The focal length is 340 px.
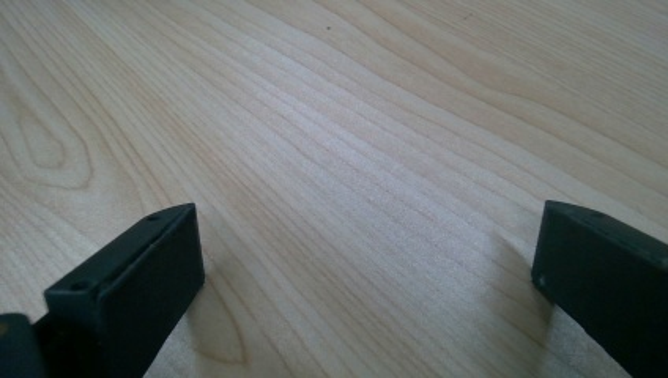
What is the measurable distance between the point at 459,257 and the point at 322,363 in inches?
2.49

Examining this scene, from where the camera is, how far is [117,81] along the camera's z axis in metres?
0.167

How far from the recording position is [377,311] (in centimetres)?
12.3

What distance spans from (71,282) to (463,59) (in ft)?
0.584

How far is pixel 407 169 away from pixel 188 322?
0.327 feet

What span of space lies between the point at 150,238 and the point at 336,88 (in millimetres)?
116

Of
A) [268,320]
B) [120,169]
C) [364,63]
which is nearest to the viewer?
[268,320]

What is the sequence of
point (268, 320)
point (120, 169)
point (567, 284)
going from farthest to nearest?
point (120, 169)
point (268, 320)
point (567, 284)

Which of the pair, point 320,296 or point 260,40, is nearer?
point 320,296

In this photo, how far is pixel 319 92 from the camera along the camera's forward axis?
0.163 meters

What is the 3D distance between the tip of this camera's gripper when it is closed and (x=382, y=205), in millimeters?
29

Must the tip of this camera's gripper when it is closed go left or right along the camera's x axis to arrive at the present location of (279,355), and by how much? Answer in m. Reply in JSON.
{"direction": "left", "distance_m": 0.027}

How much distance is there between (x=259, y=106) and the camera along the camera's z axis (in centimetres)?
16.0

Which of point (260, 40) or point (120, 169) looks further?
point (260, 40)

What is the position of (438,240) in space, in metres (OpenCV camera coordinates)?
(0.041, 0.020, 0.133)

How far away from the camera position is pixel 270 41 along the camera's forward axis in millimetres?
177

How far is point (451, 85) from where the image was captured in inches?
6.49

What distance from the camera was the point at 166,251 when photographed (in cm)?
7.6

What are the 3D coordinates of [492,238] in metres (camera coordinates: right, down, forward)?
(0.062, 0.020, 0.133)

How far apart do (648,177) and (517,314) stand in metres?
0.087

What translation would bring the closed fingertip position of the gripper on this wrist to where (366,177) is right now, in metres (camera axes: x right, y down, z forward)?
(0.005, -0.011, 0.032)

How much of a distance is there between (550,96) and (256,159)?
141 millimetres

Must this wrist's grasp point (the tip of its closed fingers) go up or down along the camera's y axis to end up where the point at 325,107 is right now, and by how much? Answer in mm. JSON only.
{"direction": "up", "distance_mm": 44}

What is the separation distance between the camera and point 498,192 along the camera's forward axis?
14.1 cm

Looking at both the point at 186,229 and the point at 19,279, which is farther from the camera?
the point at 19,279

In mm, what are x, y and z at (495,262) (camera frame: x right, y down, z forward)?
(62, 28, 130)

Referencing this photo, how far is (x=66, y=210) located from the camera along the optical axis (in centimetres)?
14.0
